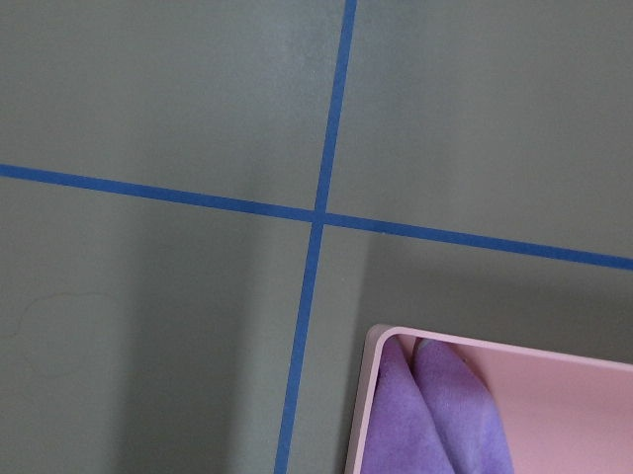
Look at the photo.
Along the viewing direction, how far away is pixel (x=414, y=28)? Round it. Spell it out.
forty centimetres
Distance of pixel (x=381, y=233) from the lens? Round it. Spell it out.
thirty-nine centimetres
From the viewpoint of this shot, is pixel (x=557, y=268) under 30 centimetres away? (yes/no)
no
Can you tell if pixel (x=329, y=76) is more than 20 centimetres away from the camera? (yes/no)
yes
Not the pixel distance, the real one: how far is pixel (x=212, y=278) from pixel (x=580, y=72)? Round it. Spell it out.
thirty-seven centimetres
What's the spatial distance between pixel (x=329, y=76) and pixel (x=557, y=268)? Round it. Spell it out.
twenty-six centimetres
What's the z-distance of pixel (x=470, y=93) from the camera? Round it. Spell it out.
forty centimetres
